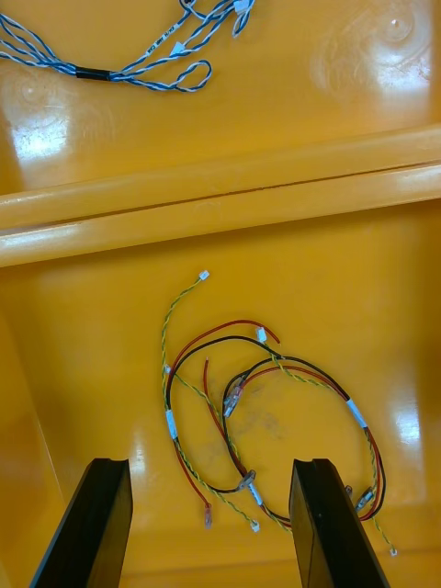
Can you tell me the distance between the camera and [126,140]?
0.212 metres

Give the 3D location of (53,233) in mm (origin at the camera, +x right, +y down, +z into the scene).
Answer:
(-72, -27, 164)

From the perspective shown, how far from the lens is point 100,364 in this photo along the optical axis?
9.78 inches

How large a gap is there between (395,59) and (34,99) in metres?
0.205

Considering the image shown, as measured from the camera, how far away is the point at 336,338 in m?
0.238

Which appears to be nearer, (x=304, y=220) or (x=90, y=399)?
(x=304, y=220)

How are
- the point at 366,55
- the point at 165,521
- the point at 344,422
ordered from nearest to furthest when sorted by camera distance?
the point at 366,55 → the point at 344,422 → the point at 165,521

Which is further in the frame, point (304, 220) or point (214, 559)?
point (214, 559)

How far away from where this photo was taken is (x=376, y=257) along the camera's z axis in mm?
224

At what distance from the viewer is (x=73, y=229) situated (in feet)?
0.536

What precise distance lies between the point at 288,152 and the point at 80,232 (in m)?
0.098

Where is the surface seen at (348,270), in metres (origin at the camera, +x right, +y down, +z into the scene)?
(0.085, -0.015, 0.227)

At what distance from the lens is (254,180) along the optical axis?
0.156 m

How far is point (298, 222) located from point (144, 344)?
0.127 meters

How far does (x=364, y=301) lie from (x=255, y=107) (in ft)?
0.444

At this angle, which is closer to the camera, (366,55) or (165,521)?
(366,55)

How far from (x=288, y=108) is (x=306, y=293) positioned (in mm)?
110

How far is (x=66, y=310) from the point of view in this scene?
240 mm

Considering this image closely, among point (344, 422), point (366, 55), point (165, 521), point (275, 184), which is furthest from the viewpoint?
point (165, 521)

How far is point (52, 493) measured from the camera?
0.889 feet

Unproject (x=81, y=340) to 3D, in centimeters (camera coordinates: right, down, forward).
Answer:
(-8.9, 3.2, 24.5)

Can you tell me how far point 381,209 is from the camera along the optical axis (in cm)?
21.7

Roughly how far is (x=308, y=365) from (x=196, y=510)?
145 mm
